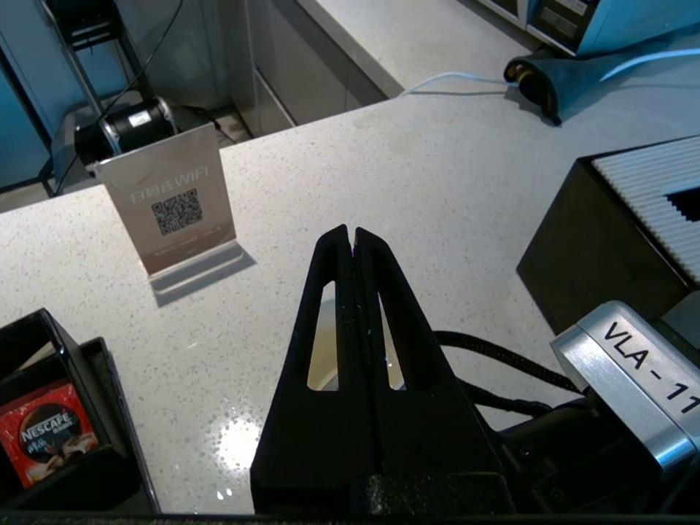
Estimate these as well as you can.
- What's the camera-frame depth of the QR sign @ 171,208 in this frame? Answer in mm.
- 431 mm.
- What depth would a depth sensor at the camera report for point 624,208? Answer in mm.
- 367 mm.
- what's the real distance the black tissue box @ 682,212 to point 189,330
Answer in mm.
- 426 mm.
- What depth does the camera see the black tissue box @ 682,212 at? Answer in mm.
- 373 mm.
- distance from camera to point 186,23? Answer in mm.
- 1632 mm.
